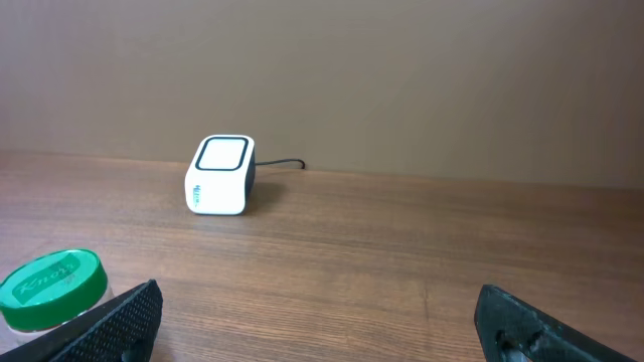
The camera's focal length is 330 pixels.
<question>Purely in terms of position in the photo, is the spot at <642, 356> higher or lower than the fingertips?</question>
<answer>lower</answer>
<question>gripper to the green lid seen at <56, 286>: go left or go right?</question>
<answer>left</answer>
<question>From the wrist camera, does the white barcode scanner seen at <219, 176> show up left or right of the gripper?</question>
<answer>left</answer>
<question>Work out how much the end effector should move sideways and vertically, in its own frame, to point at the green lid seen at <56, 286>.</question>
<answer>left: 0.197 m, down: 0.102 m</answer>
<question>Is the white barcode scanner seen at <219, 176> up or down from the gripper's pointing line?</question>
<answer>down</answer>
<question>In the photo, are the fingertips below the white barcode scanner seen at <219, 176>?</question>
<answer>yes</answer>
